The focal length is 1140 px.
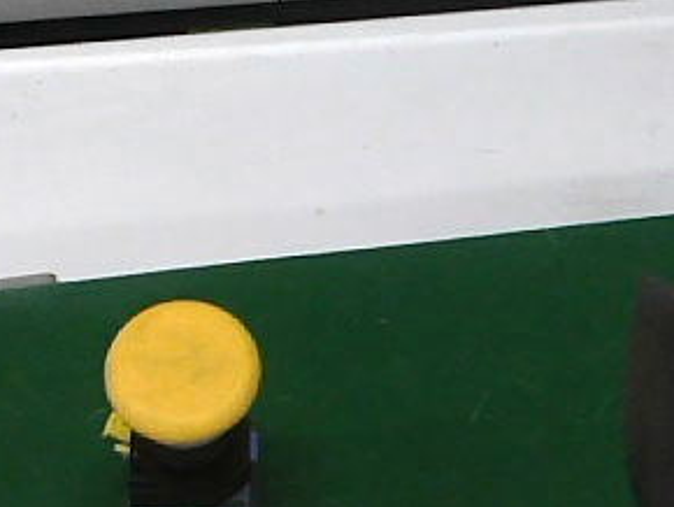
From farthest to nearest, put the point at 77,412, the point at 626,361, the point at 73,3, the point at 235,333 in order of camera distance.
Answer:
the point at 73,3 > the point at 626,361 > the point at 77,412 > the point at 235,333

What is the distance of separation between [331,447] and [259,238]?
0.147 metres

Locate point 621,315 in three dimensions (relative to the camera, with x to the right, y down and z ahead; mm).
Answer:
(92, 19, 389)

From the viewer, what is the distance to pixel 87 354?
1.200 ft

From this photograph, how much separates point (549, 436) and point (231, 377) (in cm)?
12.4

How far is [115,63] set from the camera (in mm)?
538

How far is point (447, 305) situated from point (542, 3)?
25.6 cm

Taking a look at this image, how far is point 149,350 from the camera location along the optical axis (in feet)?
0.925

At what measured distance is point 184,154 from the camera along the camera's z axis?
508 millimetres

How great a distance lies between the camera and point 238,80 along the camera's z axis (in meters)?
0.537

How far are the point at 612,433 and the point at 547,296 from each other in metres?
0.049

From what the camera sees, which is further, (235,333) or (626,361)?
(626,361)

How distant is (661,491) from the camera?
0.112 meters

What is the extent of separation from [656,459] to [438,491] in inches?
9.50

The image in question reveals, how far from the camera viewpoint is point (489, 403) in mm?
367

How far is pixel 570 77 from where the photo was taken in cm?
55.1

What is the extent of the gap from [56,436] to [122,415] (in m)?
0.079

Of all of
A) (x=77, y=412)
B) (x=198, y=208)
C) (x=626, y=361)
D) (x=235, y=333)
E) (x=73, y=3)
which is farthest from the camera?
(x=73, y=3)

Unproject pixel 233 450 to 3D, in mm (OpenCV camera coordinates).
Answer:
(-27, 51, 305)

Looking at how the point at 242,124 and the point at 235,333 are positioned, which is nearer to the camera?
the point at 235,333

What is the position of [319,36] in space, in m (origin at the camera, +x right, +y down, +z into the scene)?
(-0.008, -0.107, 0.559)

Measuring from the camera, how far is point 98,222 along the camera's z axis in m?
0.482

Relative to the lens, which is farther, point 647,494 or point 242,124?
point 242,124
